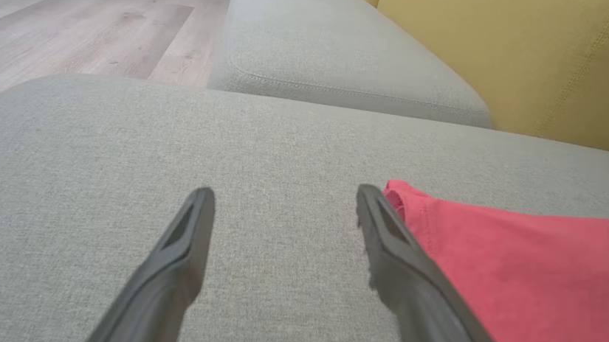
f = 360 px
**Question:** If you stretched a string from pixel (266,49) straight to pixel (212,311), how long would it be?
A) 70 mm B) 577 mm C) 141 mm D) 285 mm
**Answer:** B)

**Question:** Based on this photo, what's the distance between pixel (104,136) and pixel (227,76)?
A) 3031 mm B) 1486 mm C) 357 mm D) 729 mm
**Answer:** C)

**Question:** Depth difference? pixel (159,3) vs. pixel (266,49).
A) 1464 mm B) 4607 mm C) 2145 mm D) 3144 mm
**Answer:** A)

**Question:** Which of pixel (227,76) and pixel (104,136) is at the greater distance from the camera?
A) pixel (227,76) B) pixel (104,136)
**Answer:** A)

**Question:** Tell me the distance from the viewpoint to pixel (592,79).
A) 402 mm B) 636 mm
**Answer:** B)

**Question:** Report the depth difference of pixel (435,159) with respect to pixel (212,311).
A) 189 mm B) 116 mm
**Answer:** A)

